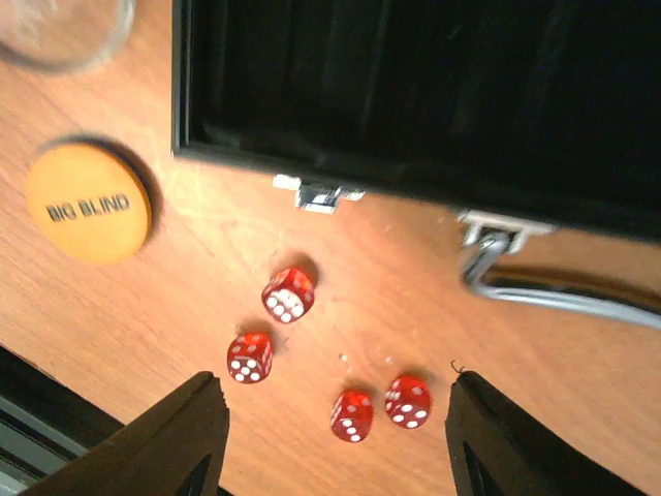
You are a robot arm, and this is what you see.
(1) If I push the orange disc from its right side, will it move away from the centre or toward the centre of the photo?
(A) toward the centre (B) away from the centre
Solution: B
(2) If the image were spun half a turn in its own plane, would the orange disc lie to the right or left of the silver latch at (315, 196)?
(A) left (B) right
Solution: B
